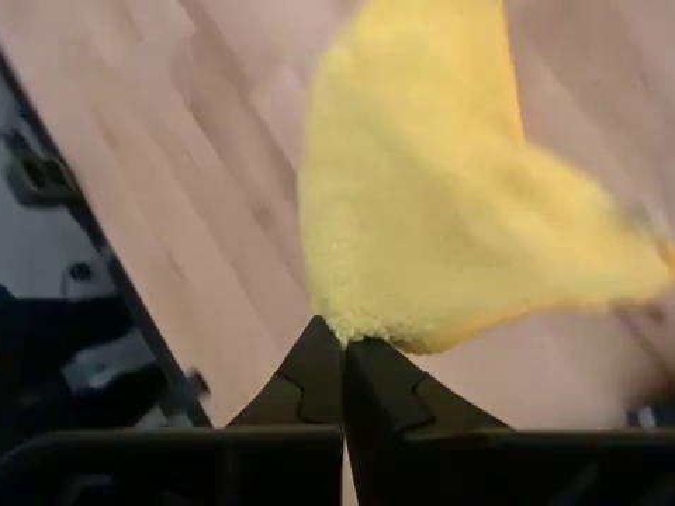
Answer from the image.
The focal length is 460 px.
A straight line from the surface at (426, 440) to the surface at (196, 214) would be 14.7 inches long.
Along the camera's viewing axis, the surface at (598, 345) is 12.2 inches out.
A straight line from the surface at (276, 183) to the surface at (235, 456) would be 13.7 inches long.
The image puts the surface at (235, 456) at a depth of 1.4 inches.
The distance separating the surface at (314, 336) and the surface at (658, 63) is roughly 12.1 inches.
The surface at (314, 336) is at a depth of 3.6 inches.
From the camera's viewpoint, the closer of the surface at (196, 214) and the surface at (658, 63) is the surface at (658, 63).
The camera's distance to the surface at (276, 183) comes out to 14.6 inches.
